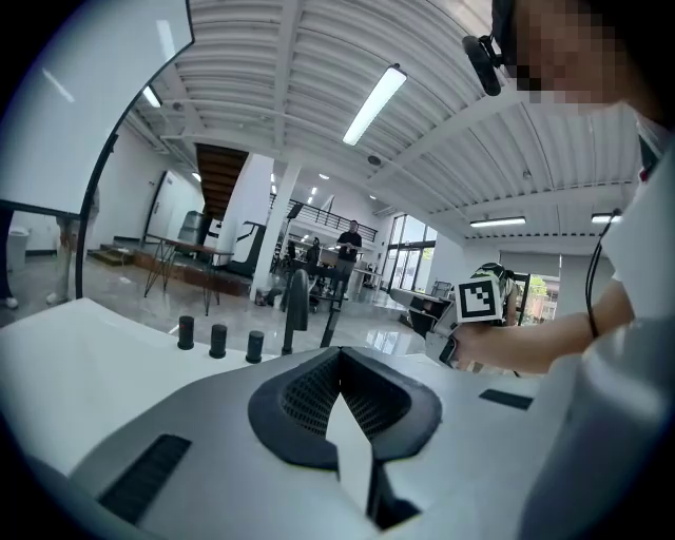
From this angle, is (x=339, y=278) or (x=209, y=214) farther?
(x=209, y=214)

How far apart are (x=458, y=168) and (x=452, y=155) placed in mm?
299

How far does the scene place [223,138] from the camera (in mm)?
2069

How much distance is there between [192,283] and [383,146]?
395.2 cm

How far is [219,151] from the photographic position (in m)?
2.473

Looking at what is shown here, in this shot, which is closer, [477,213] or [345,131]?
[345,131]

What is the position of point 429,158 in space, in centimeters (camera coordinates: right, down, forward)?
(144.4, -175.0, 201.0)

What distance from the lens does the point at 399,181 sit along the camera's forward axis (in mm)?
2936

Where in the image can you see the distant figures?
[348,242]

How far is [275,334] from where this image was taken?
171.1 cm

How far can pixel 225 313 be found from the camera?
1.753 meters

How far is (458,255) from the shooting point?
455.6 cm

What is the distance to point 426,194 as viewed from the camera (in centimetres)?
302.2

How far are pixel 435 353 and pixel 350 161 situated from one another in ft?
10.991

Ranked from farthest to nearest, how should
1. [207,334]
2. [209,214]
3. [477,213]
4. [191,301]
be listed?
1. [209,214]
2. [477,213]
3. [191,301]
4. [207,334]

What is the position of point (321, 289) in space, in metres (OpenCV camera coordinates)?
(-0.317, 0.377, 2.893)

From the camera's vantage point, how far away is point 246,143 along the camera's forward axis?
7.312 feet

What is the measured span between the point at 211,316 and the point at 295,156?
2.995 metres
